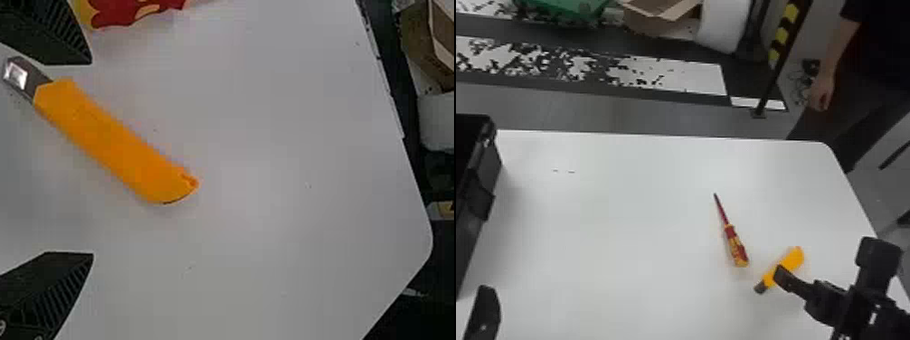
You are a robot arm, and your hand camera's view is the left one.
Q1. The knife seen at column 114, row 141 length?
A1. It measures roughly 14.8 cm.

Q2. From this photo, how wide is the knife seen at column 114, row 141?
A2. 3.0 cm wide.

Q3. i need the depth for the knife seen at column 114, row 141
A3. Around 22.5 cm.

